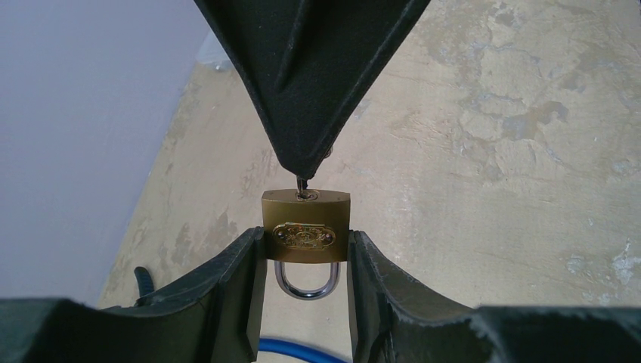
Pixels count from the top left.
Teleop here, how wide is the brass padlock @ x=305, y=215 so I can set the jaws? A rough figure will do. 4 cm or so.
